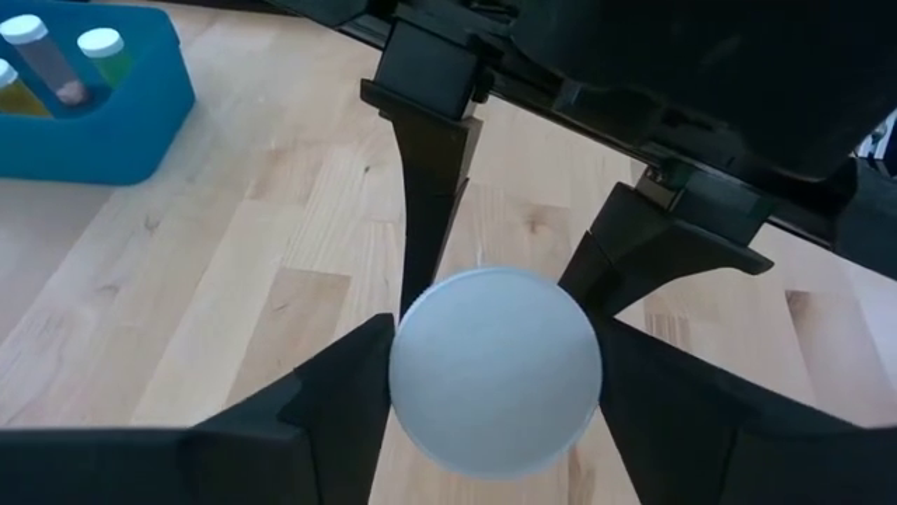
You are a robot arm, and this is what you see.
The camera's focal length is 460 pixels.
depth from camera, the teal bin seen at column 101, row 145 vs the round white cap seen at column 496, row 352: farther
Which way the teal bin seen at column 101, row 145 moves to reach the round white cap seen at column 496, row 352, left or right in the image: right.
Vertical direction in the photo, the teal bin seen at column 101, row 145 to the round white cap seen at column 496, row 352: down.
